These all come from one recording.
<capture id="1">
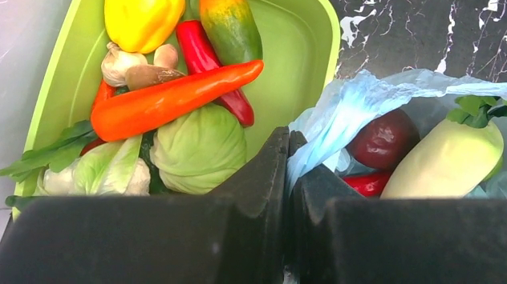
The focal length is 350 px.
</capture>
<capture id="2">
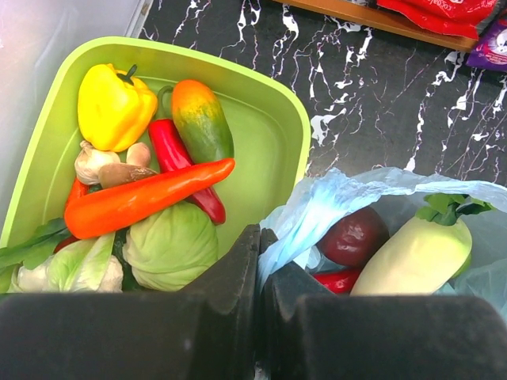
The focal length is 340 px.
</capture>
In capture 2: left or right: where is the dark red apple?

right

